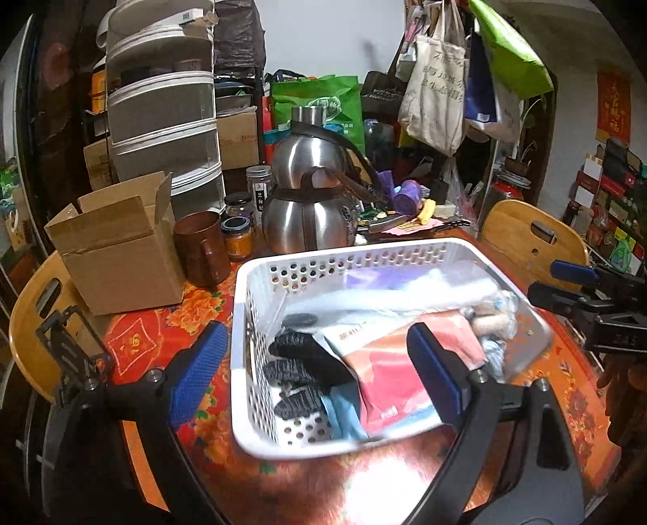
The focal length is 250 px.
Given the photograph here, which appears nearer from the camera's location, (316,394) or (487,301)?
(487,301)

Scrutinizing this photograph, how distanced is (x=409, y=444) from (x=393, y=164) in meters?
1.089

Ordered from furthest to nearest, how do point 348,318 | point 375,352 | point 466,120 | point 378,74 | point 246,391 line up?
point 378,74 → point 466,120 → point 348,318 → point 375,352 → point 246,391

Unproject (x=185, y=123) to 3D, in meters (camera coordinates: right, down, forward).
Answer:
(-0.235, -0.235, 0.354)

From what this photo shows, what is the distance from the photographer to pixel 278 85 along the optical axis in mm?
835

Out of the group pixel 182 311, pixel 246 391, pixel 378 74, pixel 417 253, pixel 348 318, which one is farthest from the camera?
pixel 378 74

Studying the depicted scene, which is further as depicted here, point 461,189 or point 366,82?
point 366,82

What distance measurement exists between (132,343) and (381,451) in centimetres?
37.4

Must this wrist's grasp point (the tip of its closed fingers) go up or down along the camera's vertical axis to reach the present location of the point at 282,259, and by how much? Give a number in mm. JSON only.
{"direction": "up", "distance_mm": 30}

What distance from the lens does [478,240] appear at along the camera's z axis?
21.78 inches

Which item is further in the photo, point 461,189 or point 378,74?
point 378,74

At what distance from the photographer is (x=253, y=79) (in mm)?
703

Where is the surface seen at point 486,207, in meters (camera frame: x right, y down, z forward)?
(1.538, -0.434, 1.846)

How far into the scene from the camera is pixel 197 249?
0.365 meters

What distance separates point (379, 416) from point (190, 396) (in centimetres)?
15.4

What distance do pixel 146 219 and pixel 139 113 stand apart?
0.702 feet

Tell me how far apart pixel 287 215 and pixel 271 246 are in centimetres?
6.8

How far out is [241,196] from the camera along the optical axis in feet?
1.590

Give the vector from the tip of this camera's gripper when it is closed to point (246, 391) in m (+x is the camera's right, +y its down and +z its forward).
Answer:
(-0.048, 0.058, 0.016)

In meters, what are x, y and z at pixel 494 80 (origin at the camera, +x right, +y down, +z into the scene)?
(0.516, -0.510, 0.443)

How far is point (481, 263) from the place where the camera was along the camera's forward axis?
0.270 metres

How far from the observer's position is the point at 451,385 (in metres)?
0.065

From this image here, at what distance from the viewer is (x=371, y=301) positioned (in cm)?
23.5

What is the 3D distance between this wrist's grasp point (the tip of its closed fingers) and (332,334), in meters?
0.091

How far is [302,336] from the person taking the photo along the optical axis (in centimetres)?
23.1

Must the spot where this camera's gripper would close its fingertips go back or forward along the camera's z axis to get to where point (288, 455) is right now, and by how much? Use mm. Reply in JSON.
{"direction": "back", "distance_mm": 22}

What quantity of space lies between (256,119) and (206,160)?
1.467 feet
